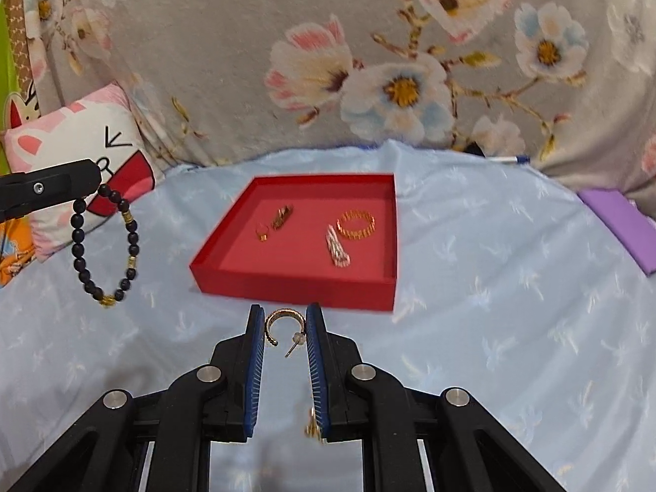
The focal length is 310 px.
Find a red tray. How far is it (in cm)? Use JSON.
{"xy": [362, 282], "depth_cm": 29.8}
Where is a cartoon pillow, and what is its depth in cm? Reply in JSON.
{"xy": [97, 128], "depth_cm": 58.4}
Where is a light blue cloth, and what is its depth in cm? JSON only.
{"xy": [522, 305], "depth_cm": 27.6}
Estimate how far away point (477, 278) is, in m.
0.324
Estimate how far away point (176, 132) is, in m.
0.690
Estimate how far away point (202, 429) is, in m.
0.055
